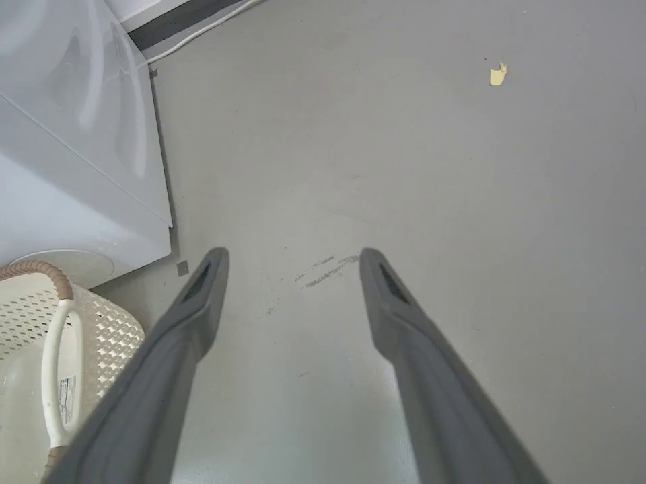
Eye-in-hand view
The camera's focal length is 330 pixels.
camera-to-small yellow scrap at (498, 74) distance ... 47.1 centimeters
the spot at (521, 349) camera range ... 33.8 centimeters
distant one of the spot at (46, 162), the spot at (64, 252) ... the spot at (64, 252)
